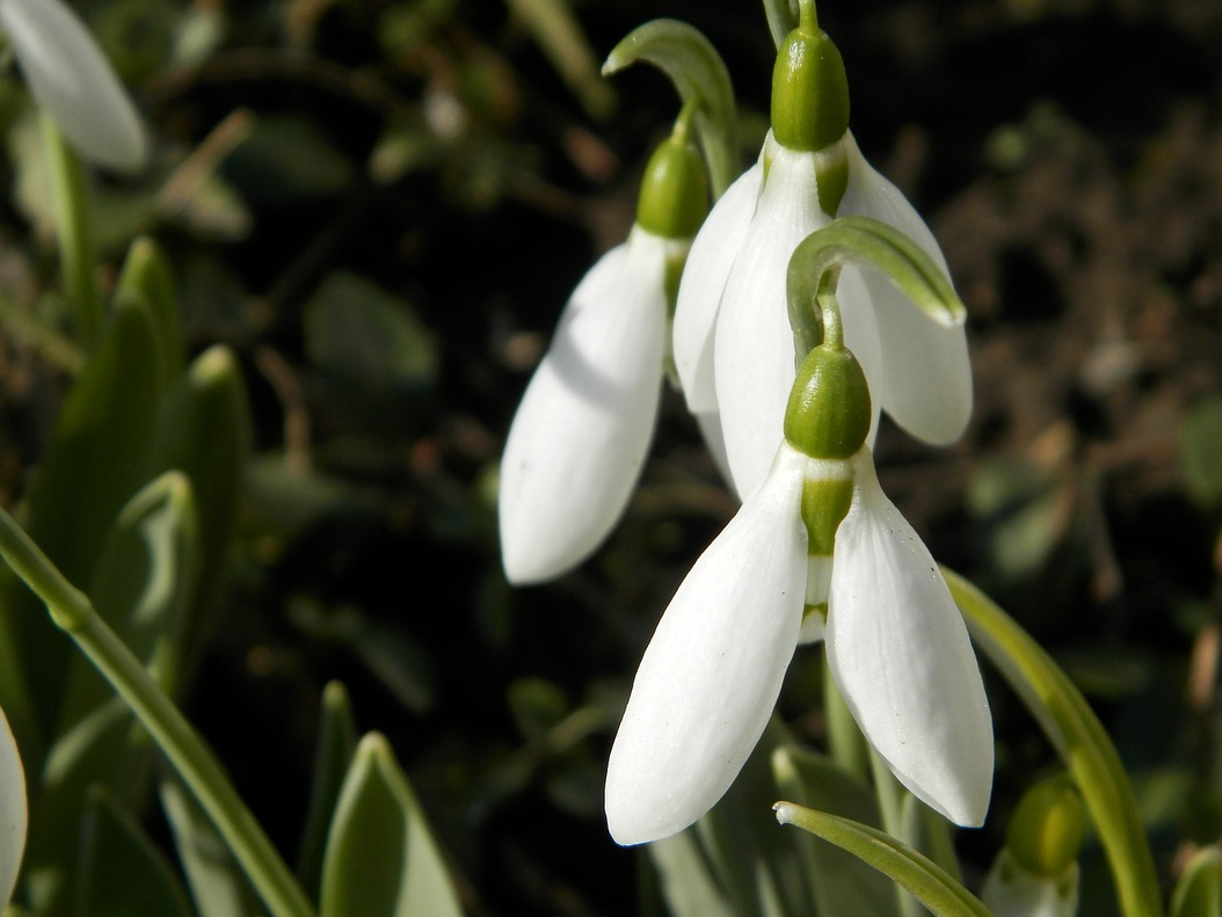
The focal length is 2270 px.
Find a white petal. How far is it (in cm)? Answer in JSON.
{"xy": [713, 668], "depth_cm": 11.6}
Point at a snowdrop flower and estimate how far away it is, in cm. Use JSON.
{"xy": [793, 599], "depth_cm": 11.8}
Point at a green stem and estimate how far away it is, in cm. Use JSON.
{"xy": [1097, 795], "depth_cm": 13.7}
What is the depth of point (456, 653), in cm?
24.1
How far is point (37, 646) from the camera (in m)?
0.18
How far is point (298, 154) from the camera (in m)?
0.27
